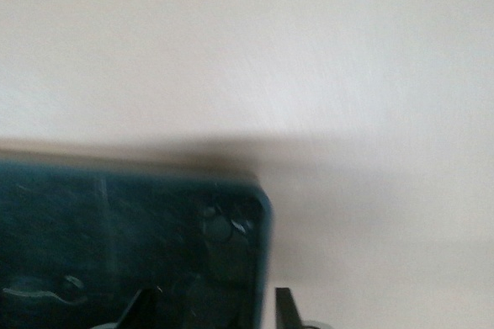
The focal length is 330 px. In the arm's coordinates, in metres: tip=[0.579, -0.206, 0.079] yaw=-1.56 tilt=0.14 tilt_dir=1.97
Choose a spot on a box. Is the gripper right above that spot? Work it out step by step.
Box: at (91, 257)
Spot straight below the gripper: (234, 246)
Gap right in the picture ≈ -0.112 m
Gap up in the picture ≈ -0.012 m
Picture right, in the arm's axes = (cos(yaw), sin(yaw)) = (cos(-1.56), sin(-1.56)) = (0.011, -1.000)
Picture up, in the arm's axes = (-sin(yaw), cos(yaw)) = (1.000, 0.011)
Move = gap right * picture right + gap up * picture up = -0.112 * (0.011, -1.000) + (-0.012) * (1.000, 0.011) = (-0.013, 0.112) m
New position = tip + move = (0.579, -0.206) + (-0.013, 0.112) = (0.566, -0.094) m
Distance to move = sqrt((-0.013)^2 + 0.112^2) = 0.113 m
Lined up (within 0.02 m)? 0.113 >= 0.02, so no
